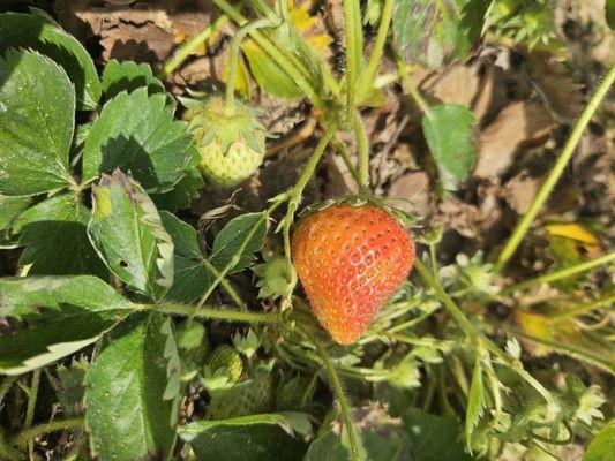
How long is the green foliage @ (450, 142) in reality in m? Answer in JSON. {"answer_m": 0.026}
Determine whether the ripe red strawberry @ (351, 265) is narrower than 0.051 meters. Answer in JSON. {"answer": true}
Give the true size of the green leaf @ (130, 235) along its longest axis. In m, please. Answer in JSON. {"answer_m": 0.032}
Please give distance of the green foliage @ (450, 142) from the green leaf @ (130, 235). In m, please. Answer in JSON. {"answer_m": 0.113}
